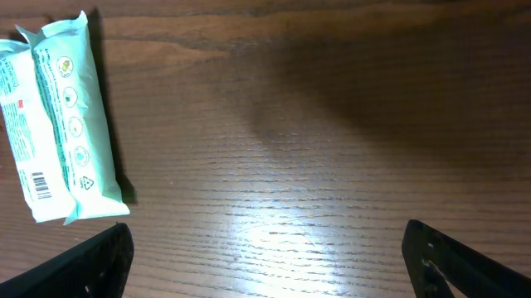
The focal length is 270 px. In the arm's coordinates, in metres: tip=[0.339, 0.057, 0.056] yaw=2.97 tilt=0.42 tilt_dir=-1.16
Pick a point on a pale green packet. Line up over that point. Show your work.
Pale green packet: pixel (65, 74)
Spot straight below the gripper: (290, 197)
Error right in the picture ≈ -0.139 m
Error up in the picture ≈ 0.074 m
Picture right, in the arm's axes = (cos(yaw), sin(yaw)) = (cos(2.97), sin(2.97)) = (-0.985, 0.171)
Picture up, in the arm's axes = (-sin(yaw), cos(yaw)) = (-0.171, -0.985)
Move = error right × picture right + error up × picture up = -0.139 × (-0.985, 0.171) + 0.074 × (-0.171, -0.985) = (0.124, -0.097) m
New position = tip + move = (0.339, 0.057) + (0.124, -0.097) = (0.463, -0.040) m
Distance to move = √(0.124² + (-0.097)²) = 0.157 m
Lined up before the move (within 0.02 m)? 0.157 ≥ 0.02, so no
